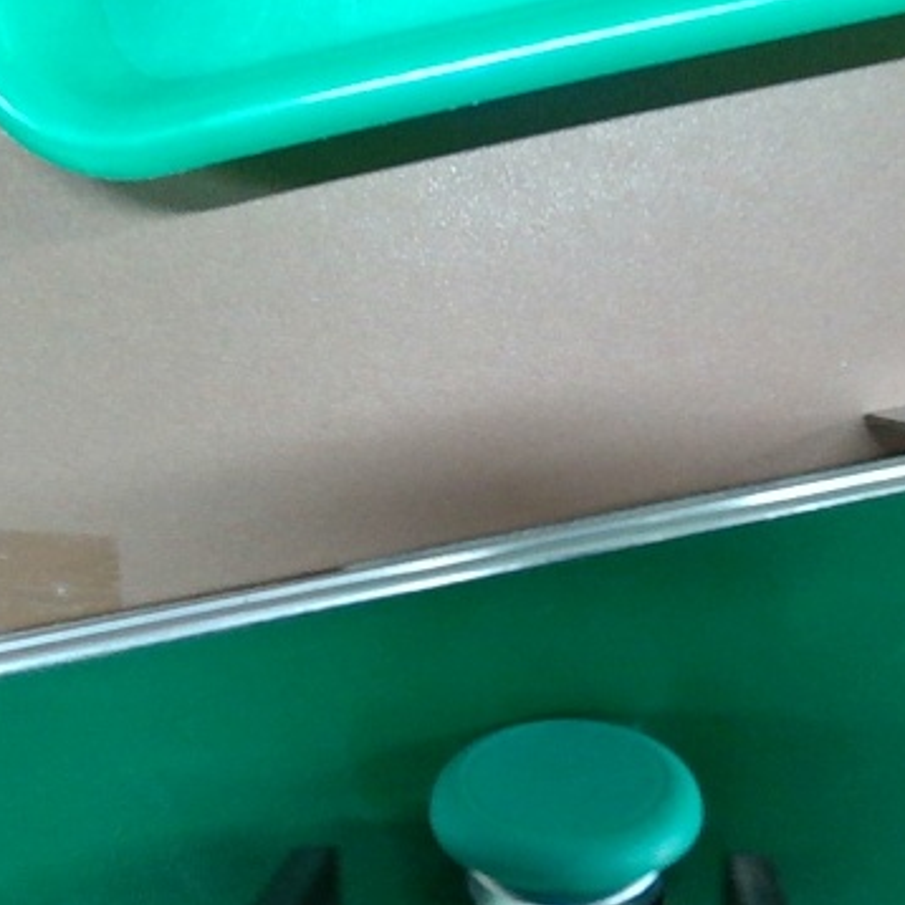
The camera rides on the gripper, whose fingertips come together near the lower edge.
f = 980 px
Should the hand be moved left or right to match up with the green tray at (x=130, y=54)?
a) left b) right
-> a
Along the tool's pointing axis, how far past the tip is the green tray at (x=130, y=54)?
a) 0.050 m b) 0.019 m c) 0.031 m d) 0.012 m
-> a
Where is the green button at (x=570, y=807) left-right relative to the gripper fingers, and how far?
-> Right 0.006 m.
